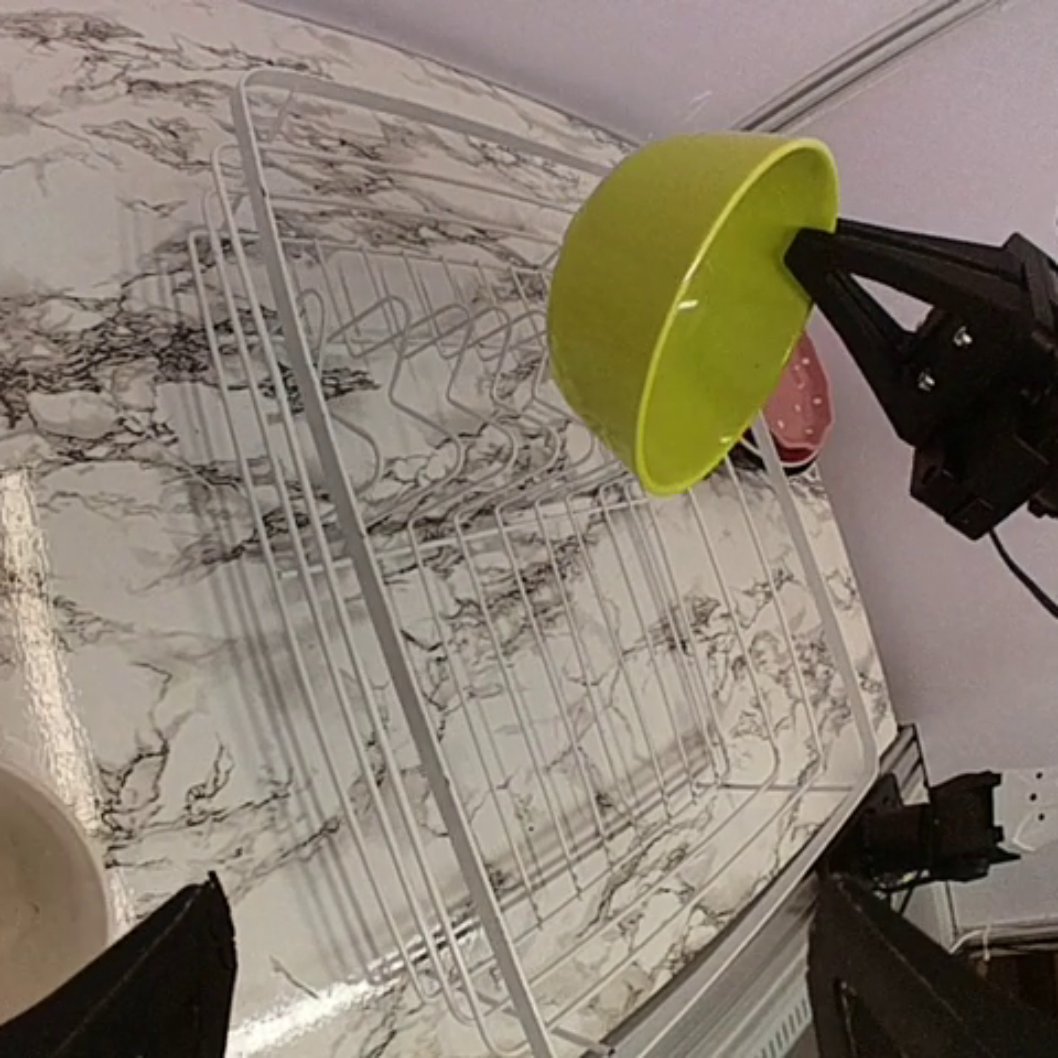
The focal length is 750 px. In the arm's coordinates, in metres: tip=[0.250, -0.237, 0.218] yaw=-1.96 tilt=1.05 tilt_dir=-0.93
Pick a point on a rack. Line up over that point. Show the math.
Rack: pixel (574, 693)
Spot straight below the gripper: (145, 858)
Gap right in the image ≈ 0.229 m
Gap up in the image ≈ 0.097 m
Image right, in the arm's axes = (cos(yaw), sin(yaw)) = (cos(-1.96), sin(-1.96)) = (-0.379, -0.925)
Image up, in the arm's axes = (-sin(yaw), cos(yaw)) = (0.925, -0.379)
Move = gap right × image right + gap up × image up = 0.229 × (-0.379, -0.925) + 0.097 × (0.925, -0.379) = (0.003, -0.249) m
New position = tip + move = (0.250, -0.237) + (0.003, -0.249) = (0.253, -0.486) m
Length of the move = √(0.003² + (-0.249)²) = 0.249 m
Already lined up (within 0.02 m)? 0.249 ≥ 0.02, so no
